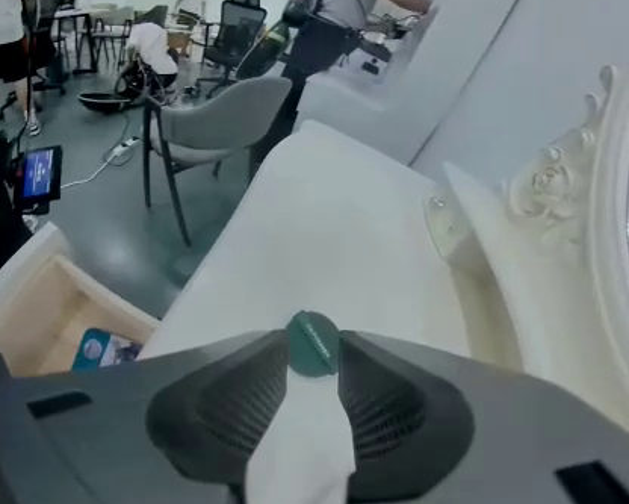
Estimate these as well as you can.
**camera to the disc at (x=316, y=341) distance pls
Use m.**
0.182

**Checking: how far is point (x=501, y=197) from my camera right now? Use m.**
0.357

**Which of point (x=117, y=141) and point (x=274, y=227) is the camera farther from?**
point (x=117, y=141)

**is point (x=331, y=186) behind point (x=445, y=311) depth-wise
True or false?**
true

